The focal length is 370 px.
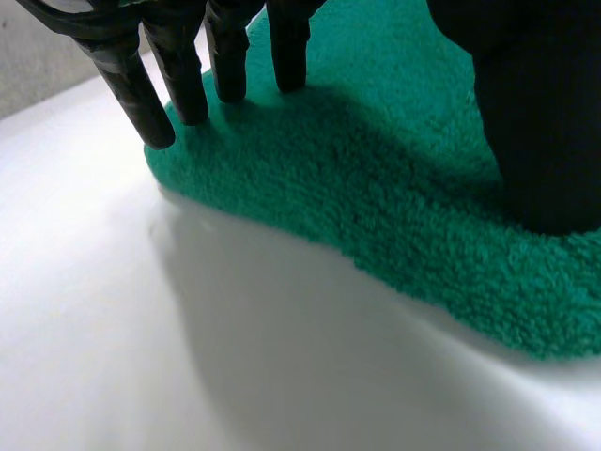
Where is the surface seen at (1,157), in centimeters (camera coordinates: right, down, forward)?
(-32.5, -7.7, 39.6)

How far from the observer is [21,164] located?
35.5 centimetres

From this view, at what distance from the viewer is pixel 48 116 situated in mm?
467

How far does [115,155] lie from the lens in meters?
0.30

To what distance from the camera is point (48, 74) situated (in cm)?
54.7

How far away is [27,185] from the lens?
1.011 ft

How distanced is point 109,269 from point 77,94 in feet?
1.46

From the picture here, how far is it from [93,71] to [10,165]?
0.28 meters

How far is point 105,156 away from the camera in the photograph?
30.3cm

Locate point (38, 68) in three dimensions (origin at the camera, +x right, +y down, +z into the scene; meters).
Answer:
(-0.388, -0.236, 0.538)

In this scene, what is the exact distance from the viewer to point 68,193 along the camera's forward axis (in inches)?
10.71

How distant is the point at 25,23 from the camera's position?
51.0 centimetres

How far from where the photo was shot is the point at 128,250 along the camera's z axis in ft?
0.65

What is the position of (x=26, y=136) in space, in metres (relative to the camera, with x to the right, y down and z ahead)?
(-0.321, -0.108, 0.427)
